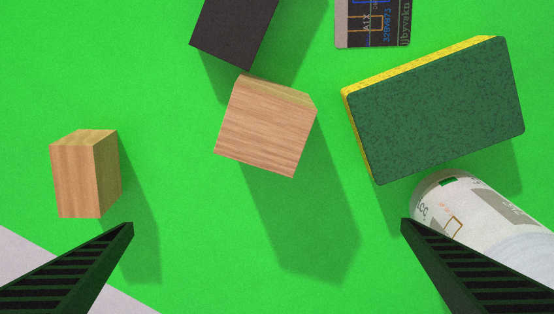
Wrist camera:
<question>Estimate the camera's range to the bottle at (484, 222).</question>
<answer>24.5 centimeters</answer>
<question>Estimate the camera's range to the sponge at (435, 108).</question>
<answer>27.9 centimeters</answer>
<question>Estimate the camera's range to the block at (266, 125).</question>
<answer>24.6 centimeters</answer>
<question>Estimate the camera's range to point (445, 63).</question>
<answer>27.0 centimeters</answer>
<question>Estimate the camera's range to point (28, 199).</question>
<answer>32.9 centimeters</answer>
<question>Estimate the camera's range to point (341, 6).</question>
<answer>28.9 centimeters</answer>
